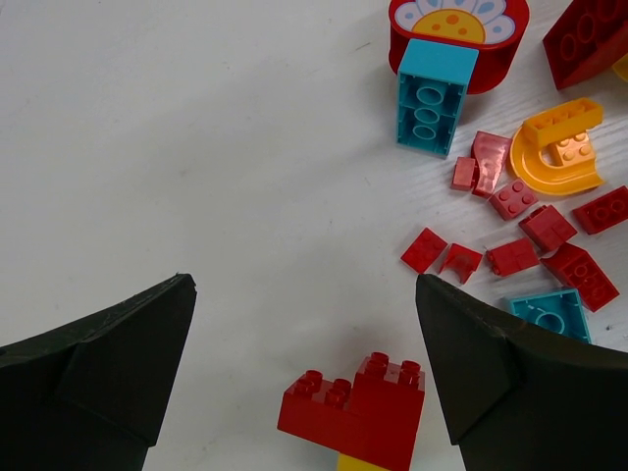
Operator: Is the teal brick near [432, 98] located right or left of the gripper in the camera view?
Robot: right
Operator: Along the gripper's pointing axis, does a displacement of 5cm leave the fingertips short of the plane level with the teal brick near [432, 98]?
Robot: yep
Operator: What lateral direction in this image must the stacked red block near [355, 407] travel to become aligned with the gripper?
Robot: left
